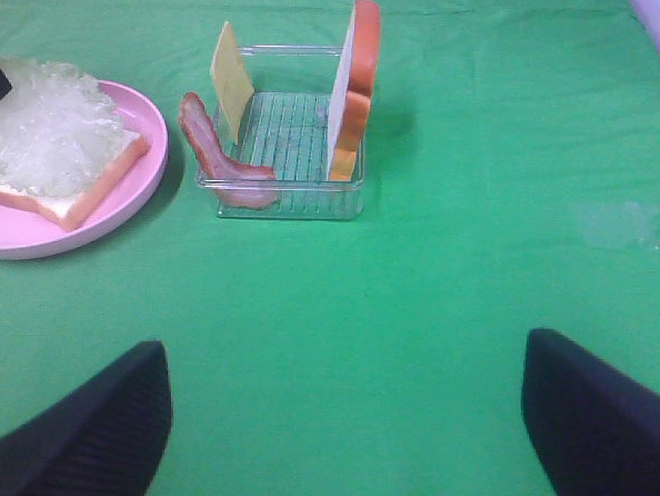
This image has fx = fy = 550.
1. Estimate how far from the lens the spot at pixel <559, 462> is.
10.6 cm or so.
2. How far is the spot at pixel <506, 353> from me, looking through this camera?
38.4 cm or so.
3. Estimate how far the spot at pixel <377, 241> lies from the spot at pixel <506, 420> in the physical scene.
~16.3 cm
